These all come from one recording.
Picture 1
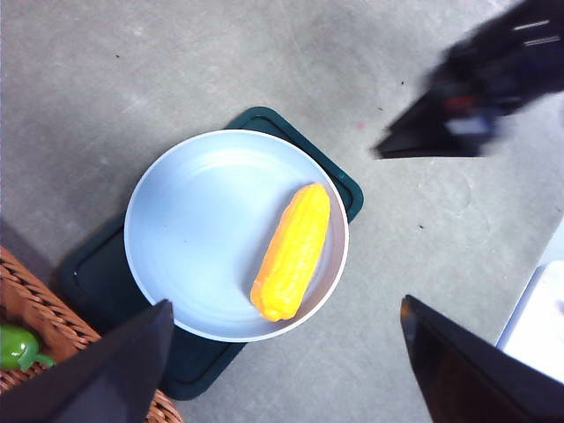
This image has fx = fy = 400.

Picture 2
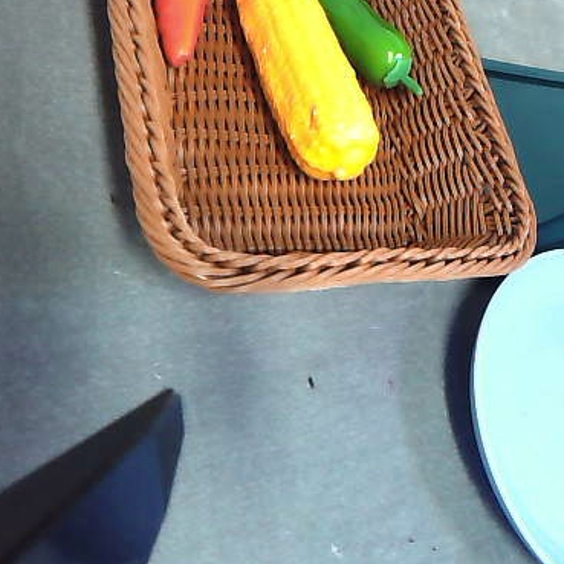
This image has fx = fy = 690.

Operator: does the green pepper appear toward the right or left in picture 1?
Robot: left
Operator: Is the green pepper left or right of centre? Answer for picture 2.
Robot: right
